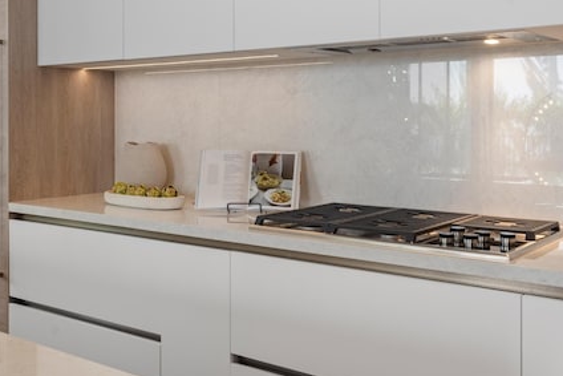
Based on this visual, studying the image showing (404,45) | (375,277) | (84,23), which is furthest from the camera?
(84,23)

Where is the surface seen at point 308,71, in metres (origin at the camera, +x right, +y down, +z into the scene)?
(0.11, -0.47, 2.89)

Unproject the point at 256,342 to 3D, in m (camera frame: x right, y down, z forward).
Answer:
(-0.08, 0.49, 2.32)

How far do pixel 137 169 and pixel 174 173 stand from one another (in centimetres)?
22

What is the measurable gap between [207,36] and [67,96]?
3.39 ft

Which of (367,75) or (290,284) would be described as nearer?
(290,284)

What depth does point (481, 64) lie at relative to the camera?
2481 mm

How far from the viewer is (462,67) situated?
8.28 feet

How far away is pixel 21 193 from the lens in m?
3.21

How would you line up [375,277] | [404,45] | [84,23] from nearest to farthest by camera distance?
[375,277] < [404,45] < [84,23]

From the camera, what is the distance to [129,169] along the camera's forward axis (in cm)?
324

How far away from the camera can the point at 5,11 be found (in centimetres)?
314

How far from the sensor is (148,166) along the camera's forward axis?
3.22 metres

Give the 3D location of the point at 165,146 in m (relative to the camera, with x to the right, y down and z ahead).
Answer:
(-0.55, -0.19, 3.41)

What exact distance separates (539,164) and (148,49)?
5.01 feet

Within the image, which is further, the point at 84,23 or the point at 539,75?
the point at 84,23

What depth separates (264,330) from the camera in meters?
2.30

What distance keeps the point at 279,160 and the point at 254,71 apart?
0.43 meters

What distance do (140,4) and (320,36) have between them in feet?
2.90

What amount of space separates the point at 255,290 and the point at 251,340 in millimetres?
165

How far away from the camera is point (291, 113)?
116 inches

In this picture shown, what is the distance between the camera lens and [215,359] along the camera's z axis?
2446mm
